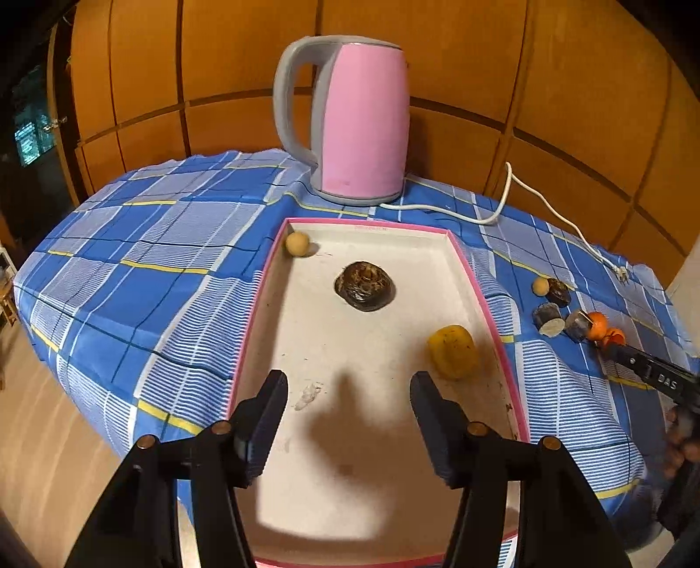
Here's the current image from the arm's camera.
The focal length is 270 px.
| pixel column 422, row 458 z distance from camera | 6.0 inches |
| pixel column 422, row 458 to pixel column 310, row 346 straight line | 4.7 inches |
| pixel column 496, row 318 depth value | 9.5 inches |
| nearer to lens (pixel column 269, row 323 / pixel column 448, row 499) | pixel column 448, row 499 |
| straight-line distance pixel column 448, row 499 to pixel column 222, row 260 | 12.2 inches |
